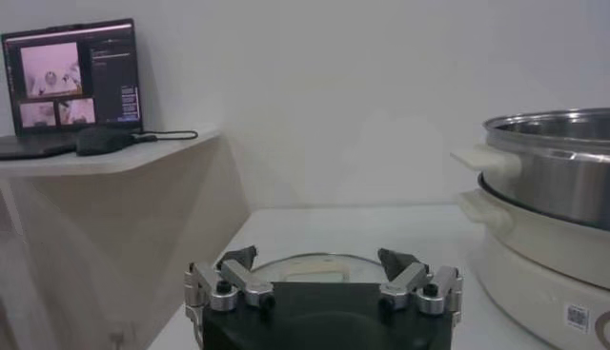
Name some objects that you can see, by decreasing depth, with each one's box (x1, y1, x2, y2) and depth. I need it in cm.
black laptop: [0, 19, 142, 160]; 73.1 cm
white electric cooker: [458, 179, 610, 350]; 30.7 cm
stainless steel steamer pot: [452, 108, 610, 230]; 27.2 cm

